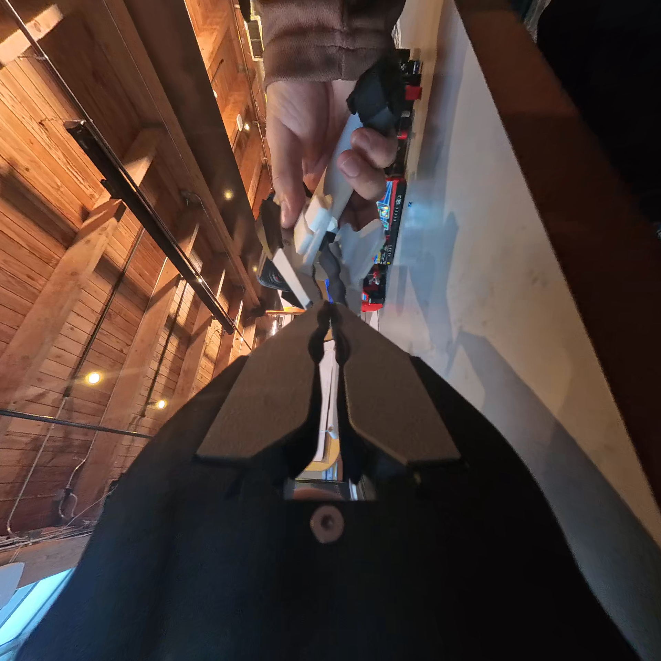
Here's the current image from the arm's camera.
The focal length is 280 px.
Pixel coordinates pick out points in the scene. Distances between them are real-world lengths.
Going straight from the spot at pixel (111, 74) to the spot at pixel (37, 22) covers 4 feet.
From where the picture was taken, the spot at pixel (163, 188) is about 14 feet away.
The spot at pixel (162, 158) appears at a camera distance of 14 feet.
